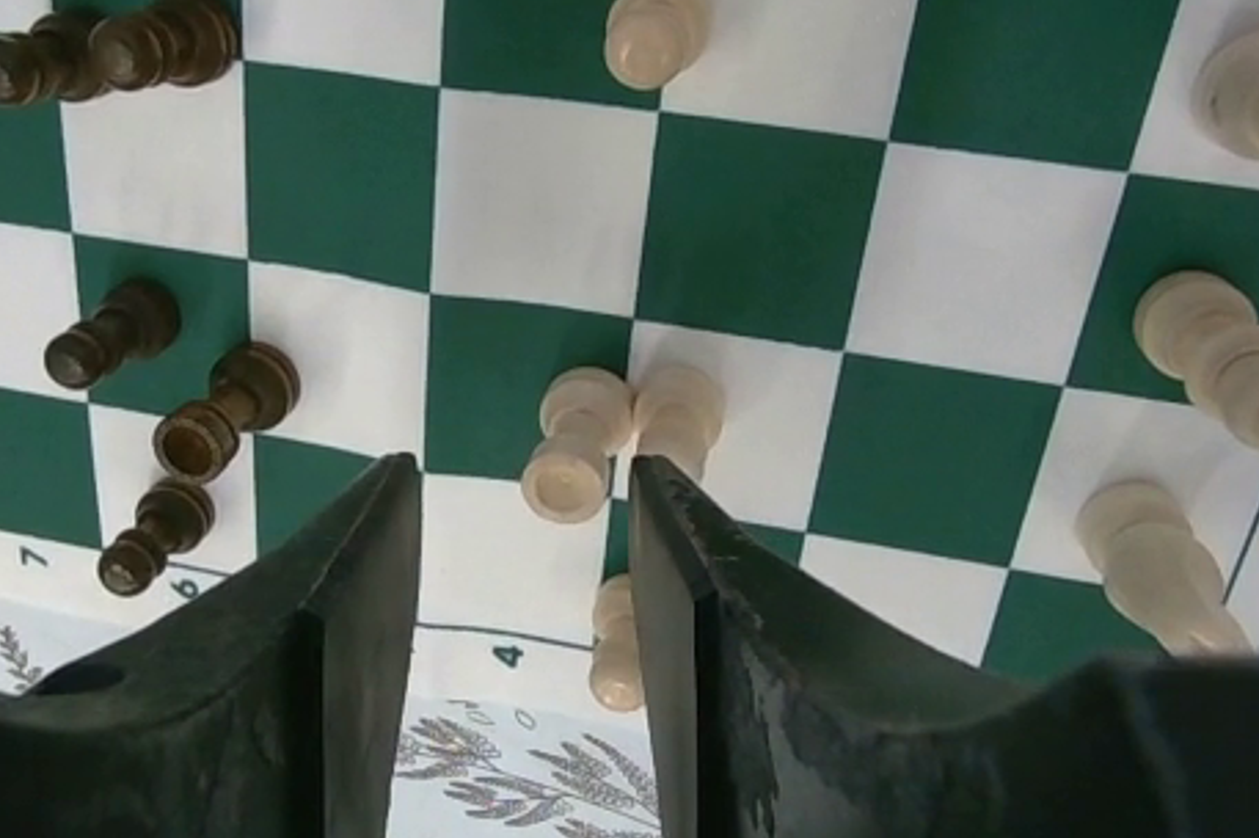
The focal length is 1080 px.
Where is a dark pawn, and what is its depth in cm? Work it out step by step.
Position in the image: (136, 323)
Opposite edges: (44, 366), (175, 301)
Span in pixels = √((175 - 44)² + (366 - 301)²) = 146 px
Physical span ≈ 2.8 cm
Distance from the camera = focal length · physical span / span in pixels = 1080 · 2.8 / 146 = 20.7 cm
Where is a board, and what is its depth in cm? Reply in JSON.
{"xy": [899, 210], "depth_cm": 17.7}
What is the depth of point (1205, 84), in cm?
15.7
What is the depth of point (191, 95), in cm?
19.4
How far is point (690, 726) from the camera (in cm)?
9.5
